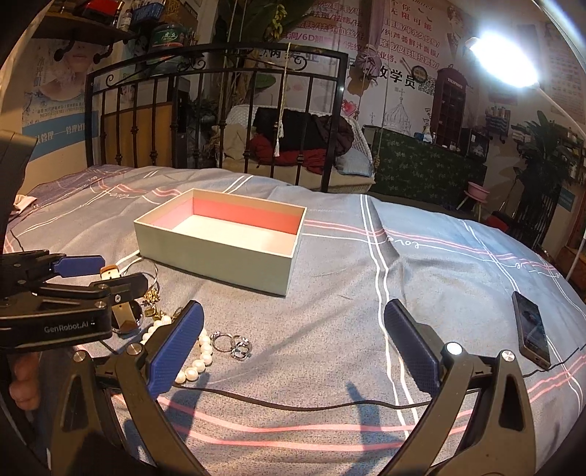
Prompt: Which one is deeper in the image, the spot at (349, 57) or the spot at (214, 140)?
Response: Probably the spot at (349, 57).

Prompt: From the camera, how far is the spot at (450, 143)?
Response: The camera is 7.5 ft from the spot at (450, 143).

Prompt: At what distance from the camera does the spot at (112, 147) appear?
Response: That's 2.6 ft.

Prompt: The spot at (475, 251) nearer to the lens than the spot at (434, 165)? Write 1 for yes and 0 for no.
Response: 1

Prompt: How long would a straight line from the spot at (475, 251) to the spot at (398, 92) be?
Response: roughly 8.9 ft

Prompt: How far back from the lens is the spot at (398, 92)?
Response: The spot at (398, 92) sits about 7.0 ft away.

